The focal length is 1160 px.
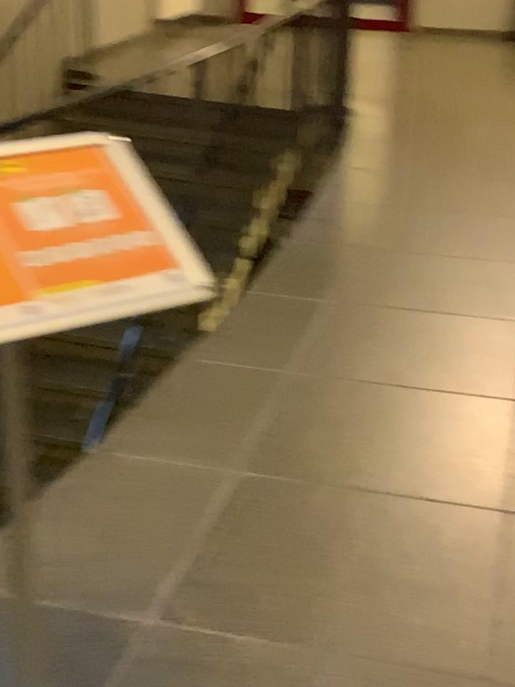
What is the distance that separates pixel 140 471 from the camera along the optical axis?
2936mm

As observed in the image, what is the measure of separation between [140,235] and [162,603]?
1.13m

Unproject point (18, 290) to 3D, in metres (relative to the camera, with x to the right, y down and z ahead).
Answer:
(-0.29, -0.06, 1.40)

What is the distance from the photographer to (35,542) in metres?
2.61

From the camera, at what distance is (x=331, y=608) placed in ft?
7.98

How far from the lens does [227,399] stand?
11.0 ft

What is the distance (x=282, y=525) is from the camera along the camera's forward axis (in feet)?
8.96

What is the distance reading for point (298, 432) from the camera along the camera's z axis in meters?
3.18

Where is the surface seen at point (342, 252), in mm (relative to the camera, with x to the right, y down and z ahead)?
(340, -366, 4649)

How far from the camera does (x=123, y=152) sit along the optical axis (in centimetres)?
161

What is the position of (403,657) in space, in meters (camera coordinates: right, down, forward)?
(0.29, 0.62, 2.28)

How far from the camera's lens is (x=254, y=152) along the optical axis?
4.67m

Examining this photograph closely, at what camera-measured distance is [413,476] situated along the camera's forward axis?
2.97 meters
